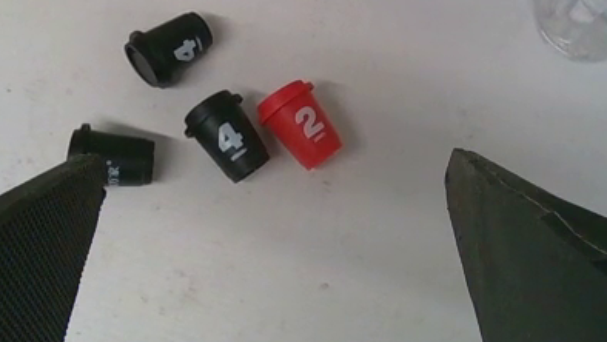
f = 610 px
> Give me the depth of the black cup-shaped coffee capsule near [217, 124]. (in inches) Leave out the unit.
12.3
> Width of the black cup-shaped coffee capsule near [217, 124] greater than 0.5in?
yes
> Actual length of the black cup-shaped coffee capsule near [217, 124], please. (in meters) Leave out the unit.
0.044
